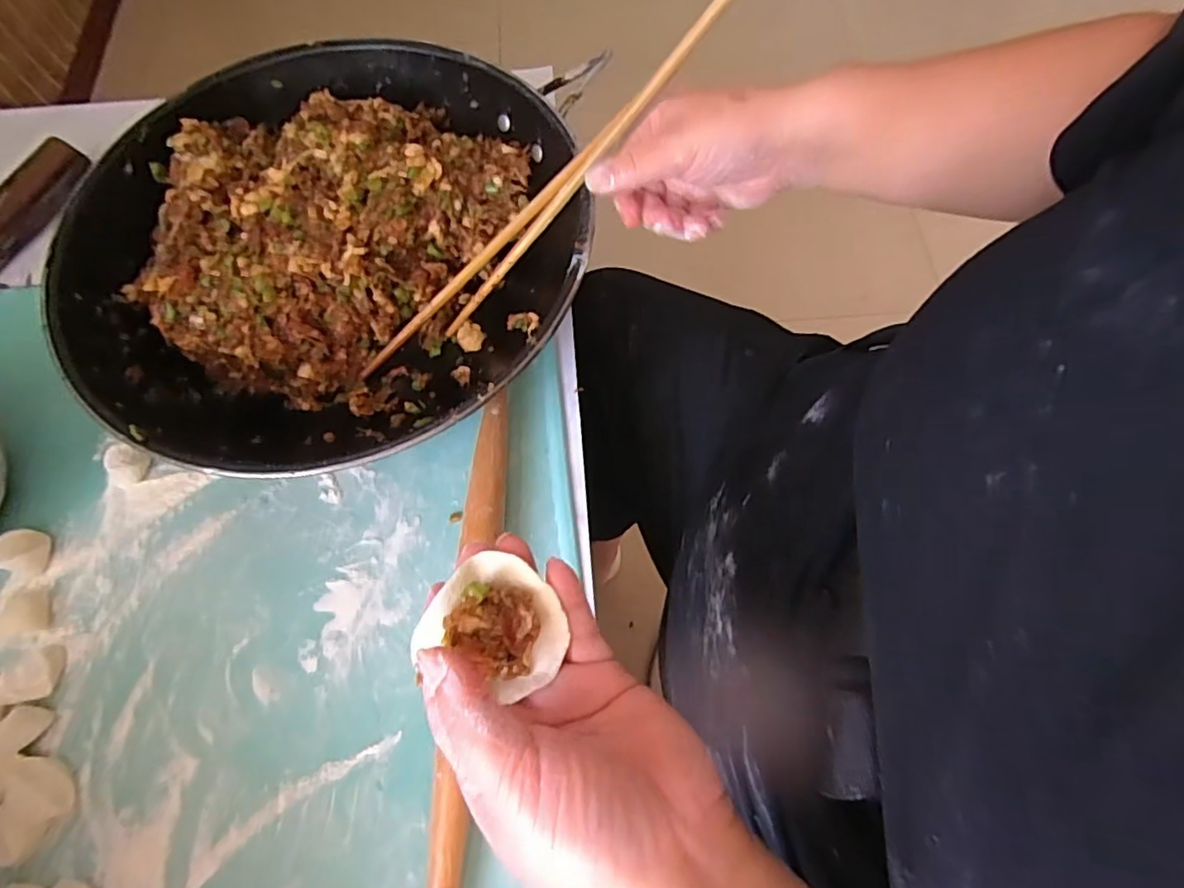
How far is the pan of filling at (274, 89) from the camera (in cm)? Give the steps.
Endpoints: (45, 260), (587, 256)
Physical span ~ 35.4 cm
Apparent span = sqrt((587 - 45)**2 + (260 - 256)**2) = 542 px
Focal length ~ 610 px
Depth = focal length * physical span / apparent span = 610 * 35.4 / 542 = 39.8 cm
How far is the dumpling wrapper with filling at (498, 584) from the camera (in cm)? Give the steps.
Endpoints: (431, 599), (565, 657)
Physical span ~ 5.5 cm
Apparent span = sqrt((565 - 431)**2 + (657 - 599)**2) = 146 px
Depth = focal length * physical span / apparent span = 610 * 5.5 / 146 = 23.0 cm
